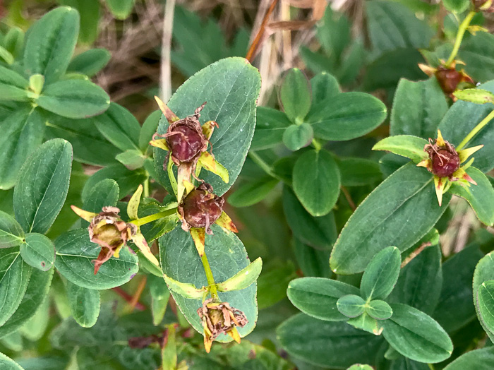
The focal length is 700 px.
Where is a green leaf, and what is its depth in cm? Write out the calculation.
Pixel: (222, 110)
Edges: (204, 179), (233, 58)
Apparent span = sqrt((233 - 204)^2 + (179 - 58)^2) = 124 px
Actual span: about 3.0 cm
Depth = focal length * actual span / apparent span = 700 * 3.0 / 124 = 16.9 cm
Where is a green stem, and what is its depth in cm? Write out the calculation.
Pixel: (460, 37)
Edges: (447, 66), (471, 11)
Apparent span = sqrt((471 - 447)^2 + (66 - 11)^2) = 60 px
Actual span: about 1.6 cm
Depth = focal length * actual span / apparent span = 700 * 1.6 / 60 = 18.7 cm
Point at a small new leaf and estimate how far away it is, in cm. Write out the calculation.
Pixel: (242, 277)
Edges: (219, 291), (262, 265)
Apparent span = sqrt((262 - 219)^2 + (291 - 265)^2) = 50 px
Actual span: about 1.1 cm
Depth = focal length * actual span / apparent span = 700 * 1.1 / 50 = 15.4 cm
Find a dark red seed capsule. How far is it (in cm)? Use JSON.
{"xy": [444, 162], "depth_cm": 17.1}
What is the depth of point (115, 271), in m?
0.16
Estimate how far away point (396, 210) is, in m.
0.18
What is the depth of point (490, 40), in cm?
21.0
